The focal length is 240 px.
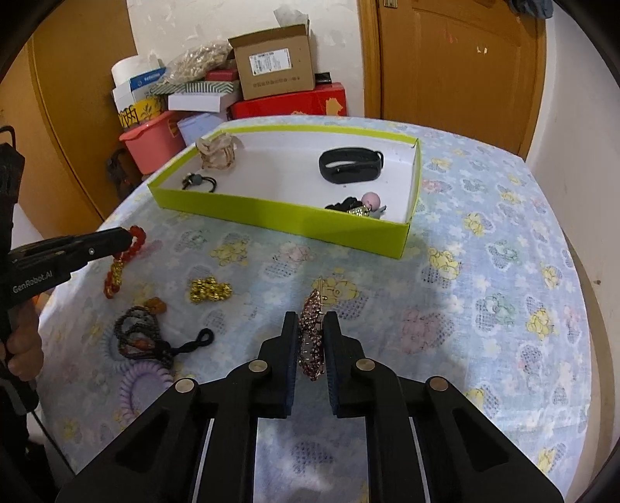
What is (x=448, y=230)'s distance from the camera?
17.1cm

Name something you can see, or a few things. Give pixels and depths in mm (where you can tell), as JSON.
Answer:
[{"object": "black band", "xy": [351, 165]}, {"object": "green tray", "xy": [271, 217], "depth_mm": 179}, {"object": "dark bead bracelet", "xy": [136, 329]}, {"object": "lilac coil tie", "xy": [145, 381]}, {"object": "worktop", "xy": [484, 271], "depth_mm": 143}, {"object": "gold chain", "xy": [209, 291]}]

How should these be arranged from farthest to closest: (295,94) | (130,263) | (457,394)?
1. (295,94)
2. (130,263)
3. (457,394)

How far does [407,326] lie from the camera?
12.9cm

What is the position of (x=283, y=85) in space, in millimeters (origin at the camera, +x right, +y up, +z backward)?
(-83, 577, -631)

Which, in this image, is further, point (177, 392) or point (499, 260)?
point (499, 260)

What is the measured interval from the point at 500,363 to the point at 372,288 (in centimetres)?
10.2

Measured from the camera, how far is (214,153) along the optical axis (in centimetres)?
23.7

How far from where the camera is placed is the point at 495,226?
16.9 cm

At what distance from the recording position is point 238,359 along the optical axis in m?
0.128

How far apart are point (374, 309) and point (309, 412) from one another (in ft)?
0.235

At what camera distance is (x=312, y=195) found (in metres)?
0.215

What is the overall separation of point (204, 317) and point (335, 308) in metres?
0.087

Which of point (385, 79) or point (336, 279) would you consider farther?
point (385, 79)

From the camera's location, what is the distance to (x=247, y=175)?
254 millimetres

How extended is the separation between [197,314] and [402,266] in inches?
5.75

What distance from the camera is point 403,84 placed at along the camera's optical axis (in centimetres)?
66.9

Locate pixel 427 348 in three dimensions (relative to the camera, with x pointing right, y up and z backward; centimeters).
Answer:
(6.9, -5.1, -11.8)
